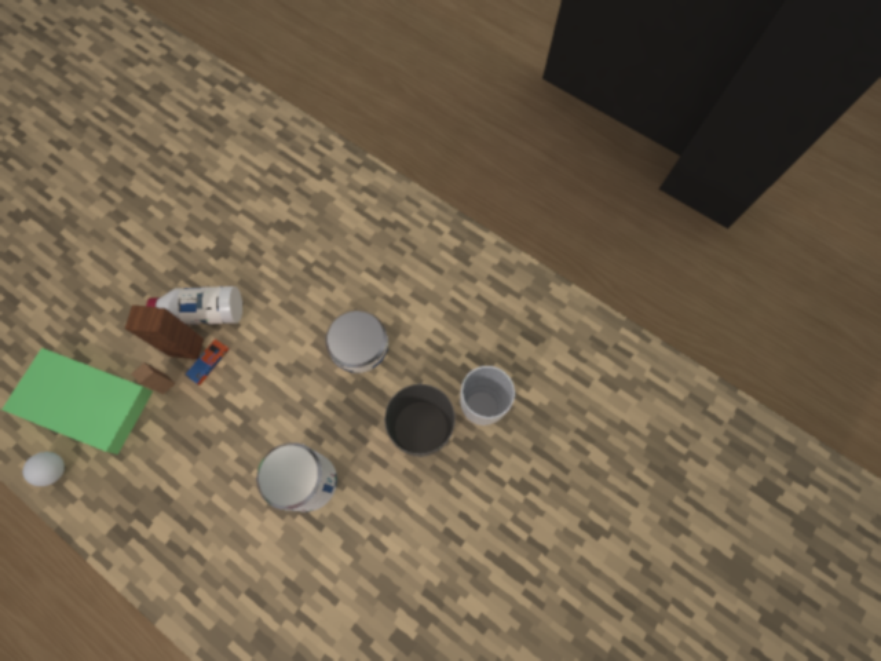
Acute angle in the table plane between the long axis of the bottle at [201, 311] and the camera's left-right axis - 3°
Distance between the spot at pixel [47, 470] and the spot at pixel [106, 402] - 10.2 centimetres
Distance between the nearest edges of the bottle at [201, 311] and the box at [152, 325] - 0.9 centimetres
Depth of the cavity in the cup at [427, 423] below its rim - 7.0 centimetres
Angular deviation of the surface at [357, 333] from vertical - 90°
